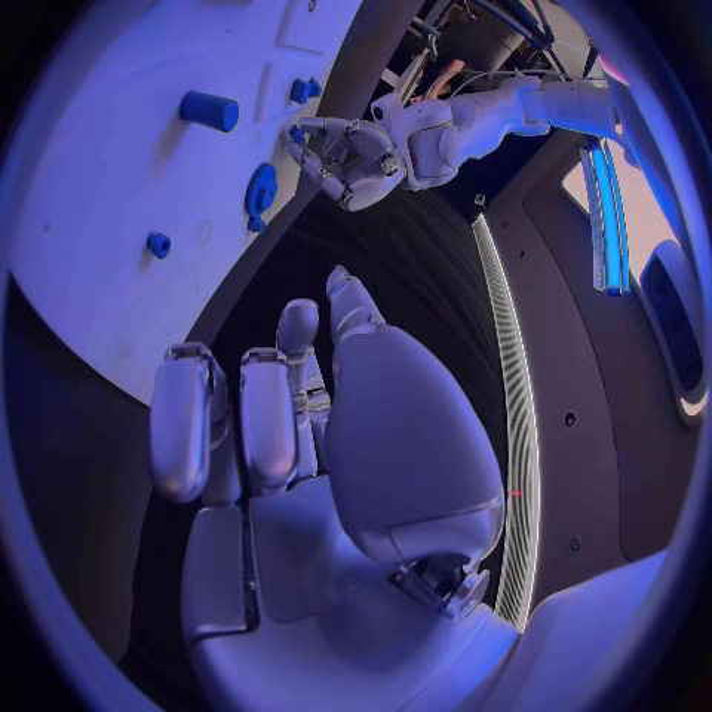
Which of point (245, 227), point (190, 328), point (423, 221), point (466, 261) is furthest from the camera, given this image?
point (466, 261)

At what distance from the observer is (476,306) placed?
60.93 inches

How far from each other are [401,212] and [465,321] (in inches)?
30.79

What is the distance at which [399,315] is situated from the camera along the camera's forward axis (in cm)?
91.4

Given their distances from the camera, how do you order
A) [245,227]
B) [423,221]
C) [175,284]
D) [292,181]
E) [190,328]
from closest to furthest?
[175,284] → [190,328] → [245,227] → [292,181] → [423,221]

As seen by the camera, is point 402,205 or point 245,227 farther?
point 402,205

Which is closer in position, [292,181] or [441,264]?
[292,181]

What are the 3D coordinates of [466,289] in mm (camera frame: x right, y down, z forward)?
(1000, -449, 1509)

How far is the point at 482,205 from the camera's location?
6.946 feet

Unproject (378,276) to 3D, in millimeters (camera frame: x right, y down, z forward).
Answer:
(136, -295, 904)

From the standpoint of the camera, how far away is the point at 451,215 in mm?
2011

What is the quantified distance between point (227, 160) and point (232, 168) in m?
0.01

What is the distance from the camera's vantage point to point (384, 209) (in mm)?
1146

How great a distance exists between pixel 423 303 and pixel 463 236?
1608 mm

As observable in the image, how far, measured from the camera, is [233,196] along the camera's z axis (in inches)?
6.91

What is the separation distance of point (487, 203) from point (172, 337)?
10.835 feet

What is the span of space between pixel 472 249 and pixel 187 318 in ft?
8.87

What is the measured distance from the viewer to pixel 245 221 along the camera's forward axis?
23.2cm

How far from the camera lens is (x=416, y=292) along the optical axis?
1.05m

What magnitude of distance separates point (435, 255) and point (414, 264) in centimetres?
36.9

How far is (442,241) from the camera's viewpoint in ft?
5.07

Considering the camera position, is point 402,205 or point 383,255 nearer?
point 383,255

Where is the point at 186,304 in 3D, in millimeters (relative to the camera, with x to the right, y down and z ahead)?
(-185, -45, 177)
